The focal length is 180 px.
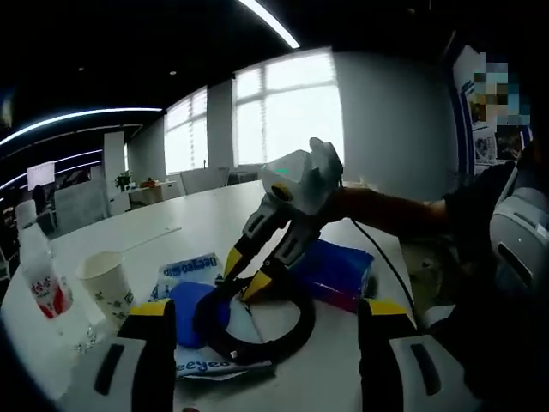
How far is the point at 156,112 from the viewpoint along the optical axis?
377.5cm

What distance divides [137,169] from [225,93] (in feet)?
14.474

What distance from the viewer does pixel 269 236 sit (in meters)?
0.236

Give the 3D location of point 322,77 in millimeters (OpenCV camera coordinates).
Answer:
(688, -1906, 1873)

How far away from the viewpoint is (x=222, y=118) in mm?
2770

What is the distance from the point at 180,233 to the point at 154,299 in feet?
0.962

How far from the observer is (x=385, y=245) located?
0.340m

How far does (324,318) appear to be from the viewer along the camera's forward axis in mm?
180

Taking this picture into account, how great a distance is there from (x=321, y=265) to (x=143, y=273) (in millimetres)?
304

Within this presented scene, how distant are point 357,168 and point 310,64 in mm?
1666

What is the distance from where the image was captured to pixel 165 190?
9.566 ft

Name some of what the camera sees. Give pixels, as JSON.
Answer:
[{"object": "cable", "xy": [257, 322]}]

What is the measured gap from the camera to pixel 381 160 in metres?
1.817

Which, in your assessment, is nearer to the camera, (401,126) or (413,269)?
(413,269)

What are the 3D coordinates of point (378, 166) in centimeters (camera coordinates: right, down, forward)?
(127.1, -61.3, 185.1)

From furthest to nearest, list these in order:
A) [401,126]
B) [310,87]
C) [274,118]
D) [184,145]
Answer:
[184,145], [274,118], [310,87], [401,126]

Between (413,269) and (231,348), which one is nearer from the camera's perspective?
(231,348)

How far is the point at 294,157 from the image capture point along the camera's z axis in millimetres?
178
